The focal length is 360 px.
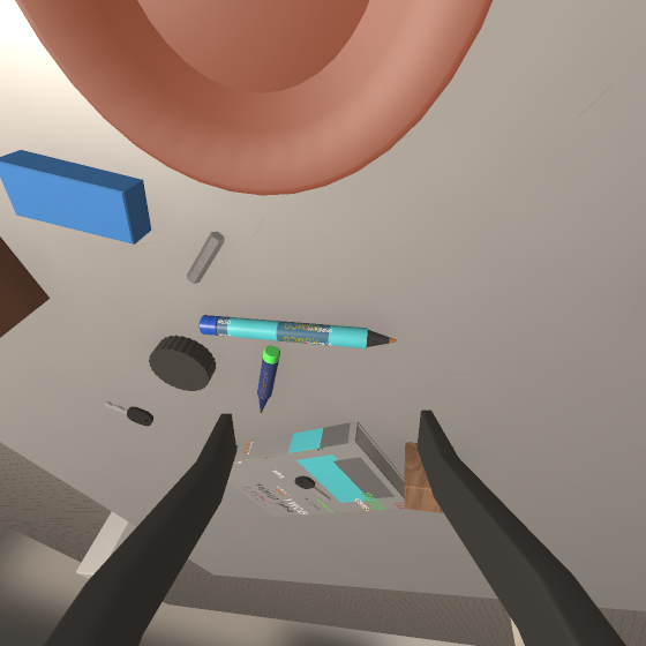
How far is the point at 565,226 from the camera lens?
7.20 inches

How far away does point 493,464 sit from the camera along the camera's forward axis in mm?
331

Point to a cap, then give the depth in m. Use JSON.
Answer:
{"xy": [182, 363], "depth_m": 0.288}

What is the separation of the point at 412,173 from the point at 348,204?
3.6 cm

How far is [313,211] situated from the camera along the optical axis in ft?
0.661

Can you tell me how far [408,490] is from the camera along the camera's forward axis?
30.3cm

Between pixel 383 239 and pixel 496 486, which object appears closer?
pixel 383 239

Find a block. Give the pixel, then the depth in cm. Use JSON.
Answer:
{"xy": [76, 196], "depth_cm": 19.8}

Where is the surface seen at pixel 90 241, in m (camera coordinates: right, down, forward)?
(-0.159, -0.056, 0.243)

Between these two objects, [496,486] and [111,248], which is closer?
[111,248]

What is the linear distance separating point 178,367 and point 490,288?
0.240m

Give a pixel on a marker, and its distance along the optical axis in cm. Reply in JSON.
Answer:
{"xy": [292, 331], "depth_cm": 24.8}

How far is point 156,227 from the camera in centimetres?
22.7

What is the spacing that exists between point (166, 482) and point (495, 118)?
21.55 inches

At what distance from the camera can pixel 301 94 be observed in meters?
0.160

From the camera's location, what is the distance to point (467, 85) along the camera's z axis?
0.501ft

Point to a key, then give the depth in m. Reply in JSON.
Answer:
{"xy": [310, 486], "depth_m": 0.371}

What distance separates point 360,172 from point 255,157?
53 mm

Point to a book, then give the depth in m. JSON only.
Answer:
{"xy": [324, 462], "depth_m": 0.340}

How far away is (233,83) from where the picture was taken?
0.537 ft

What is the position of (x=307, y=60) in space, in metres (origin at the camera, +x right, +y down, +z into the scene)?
(-0.007, -0.113, 0.153)

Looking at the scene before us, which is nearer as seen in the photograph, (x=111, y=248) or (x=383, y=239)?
(x=383, y=239)
